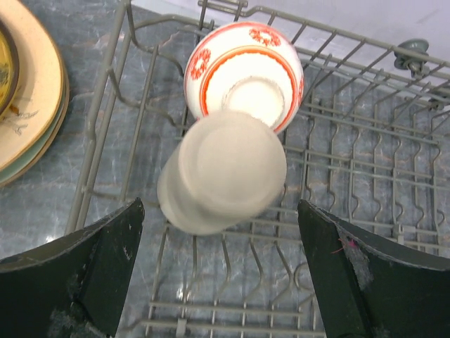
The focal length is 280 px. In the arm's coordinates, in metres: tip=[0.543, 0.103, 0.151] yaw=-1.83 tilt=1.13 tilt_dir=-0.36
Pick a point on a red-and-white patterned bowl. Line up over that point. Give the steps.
Red-and-white patterned bowl: pixel (244, 68)
Spot straight below the gripper: (220, 207)
Offset right in the picture ~ 0.025 m
Offset up in the picture ~ 0.109 m
Picture right, in the arm's axes = (cos(yaw), sin(yaw)) = (cos(-1.83), sin(-1.83)) = (-0.256, -0.967)
Picture up, in the arm's axes = (-sin(yaw), cos(yaw)) = (0.967, -0.256)
Move = offset right * picture right + offset up * picture up = 0.025 * (-0.256, -0.967) + 0.109 * (0.967, -0.256) = (0.099, -0.052) m
Target = tip + move = (0.543, 0.103) + (0.099, -0.052) = (0.642, 0.051) m
Distance to move = sqrt(0.099**2 + (-0.052)**2) = 0.112 m
Lined up to begin with (within 0.02 m)? 0.112 >= 0.02, so no
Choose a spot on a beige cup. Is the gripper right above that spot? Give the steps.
Beige cup: pixel (223, 174)
Spot straight below the gripper: (220, 207)
Offset right in the picture ~ 0.000 m
Offset up in the picture ~ 0.016 m
Picture right, in the arm's axes = (cos(yaw), sin(yaw)) = (cos(-1.83), sin(-1.83)) = (-0.256, -0.967)
Picture up, in the arm's axes = (-sin(yaw), cos(yaw)) = (0.967, -0.256)
Move = offset right * picture right + offset up * picture up = 0.000 * (-0.256, -0.967) + 0.016 * (0.967, -0.256) = (0.015, -0.004) m
Target = tip + move = (0.543, 0.103) + (0.015, -0.004) = (0.558, 0.099) m
Distance to move = sqrt(0.015**2 + (-0.004)**2) = 0.016 m
Lined up (within 0.02 m)? 0.016 < 0.02, so yes
